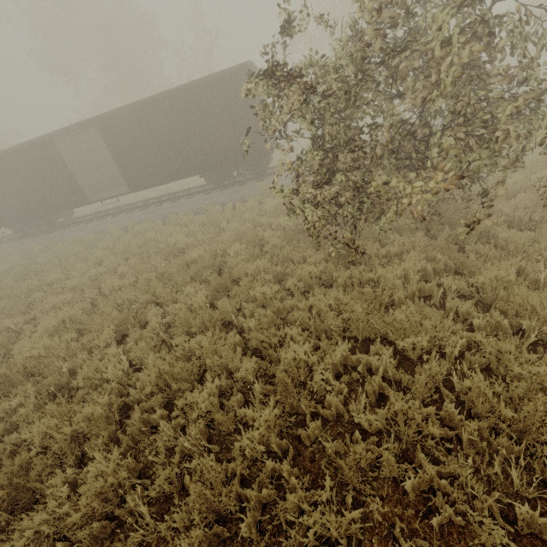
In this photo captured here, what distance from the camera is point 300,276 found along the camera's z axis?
6.26 m

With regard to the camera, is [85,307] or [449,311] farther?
[85,307]

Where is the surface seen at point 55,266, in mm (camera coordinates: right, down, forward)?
(-9157, -305, 11469)

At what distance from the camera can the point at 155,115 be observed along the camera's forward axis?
1277 centimetres

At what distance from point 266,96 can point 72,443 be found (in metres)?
6.33

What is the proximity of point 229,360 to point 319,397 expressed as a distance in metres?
1.67

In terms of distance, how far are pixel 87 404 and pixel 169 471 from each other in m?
2.04

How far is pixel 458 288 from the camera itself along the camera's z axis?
4.96 meters

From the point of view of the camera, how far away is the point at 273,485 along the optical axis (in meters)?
3.14

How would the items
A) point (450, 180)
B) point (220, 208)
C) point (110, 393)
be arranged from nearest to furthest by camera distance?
point (450, 180) < point (110, 393) < point (220, 208)

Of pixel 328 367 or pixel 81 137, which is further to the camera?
pixel 81 137

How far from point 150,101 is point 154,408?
13.4 m

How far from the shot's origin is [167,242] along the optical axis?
36.4 feet

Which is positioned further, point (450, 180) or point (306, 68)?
point (306, 68)

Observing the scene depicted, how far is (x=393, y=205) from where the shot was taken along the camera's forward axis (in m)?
5.45

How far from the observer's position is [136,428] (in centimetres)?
395

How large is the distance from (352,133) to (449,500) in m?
6.34

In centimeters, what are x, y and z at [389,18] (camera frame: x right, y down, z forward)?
(172, -379, 406)

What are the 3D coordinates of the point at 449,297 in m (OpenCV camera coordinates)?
(3.01, 0.42, 4.67)

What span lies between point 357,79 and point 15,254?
1980 cm

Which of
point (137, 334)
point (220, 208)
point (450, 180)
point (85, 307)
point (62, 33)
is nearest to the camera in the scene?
point (450, 180)

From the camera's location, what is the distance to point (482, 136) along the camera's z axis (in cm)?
433

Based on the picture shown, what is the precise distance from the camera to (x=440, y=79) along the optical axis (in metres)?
4.14
